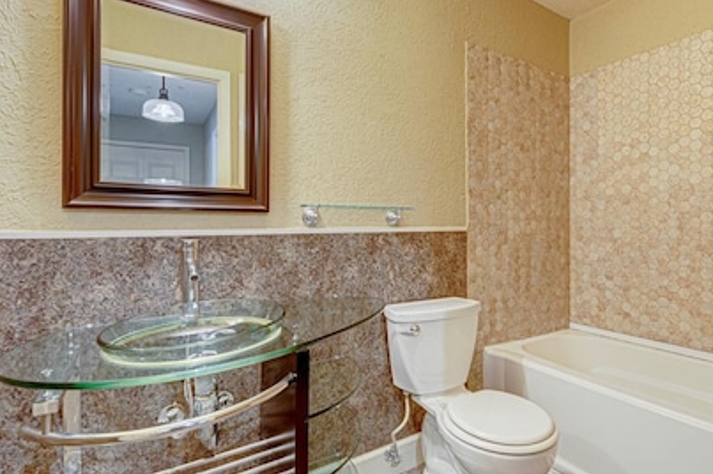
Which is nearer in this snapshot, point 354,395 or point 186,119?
point 186,119

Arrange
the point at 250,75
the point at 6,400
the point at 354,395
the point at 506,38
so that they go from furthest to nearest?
the point at 506,38 → the point at 354,395 → the point at 250,75 → the point at 6,400

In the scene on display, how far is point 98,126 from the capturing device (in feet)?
4.26

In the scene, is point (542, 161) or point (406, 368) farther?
point (542, 161)

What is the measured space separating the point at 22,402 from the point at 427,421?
1377 mm

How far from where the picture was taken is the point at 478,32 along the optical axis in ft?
6.47

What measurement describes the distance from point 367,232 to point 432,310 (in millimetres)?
432

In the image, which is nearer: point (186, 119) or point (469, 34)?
point (186, 119)

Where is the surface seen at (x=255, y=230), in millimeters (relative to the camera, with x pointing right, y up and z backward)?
(-343, 28, -1505)

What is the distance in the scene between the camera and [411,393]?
1.69 metres

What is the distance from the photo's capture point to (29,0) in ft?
4.02

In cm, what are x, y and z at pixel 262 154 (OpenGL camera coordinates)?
(-32, 30, -149)

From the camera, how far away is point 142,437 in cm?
101

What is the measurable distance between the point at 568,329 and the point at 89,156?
247 centimetres

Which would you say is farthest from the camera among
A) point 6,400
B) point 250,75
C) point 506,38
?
point 506,38

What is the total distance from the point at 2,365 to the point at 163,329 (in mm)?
338

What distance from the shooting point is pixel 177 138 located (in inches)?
55.0

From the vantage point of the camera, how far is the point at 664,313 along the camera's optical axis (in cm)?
187

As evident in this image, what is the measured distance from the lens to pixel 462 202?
1953mm

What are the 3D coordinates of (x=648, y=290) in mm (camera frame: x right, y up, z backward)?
(1602, -293, -1935)

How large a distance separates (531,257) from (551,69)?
3.80ft

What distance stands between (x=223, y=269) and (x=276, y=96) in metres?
0.67

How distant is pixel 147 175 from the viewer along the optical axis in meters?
1.36
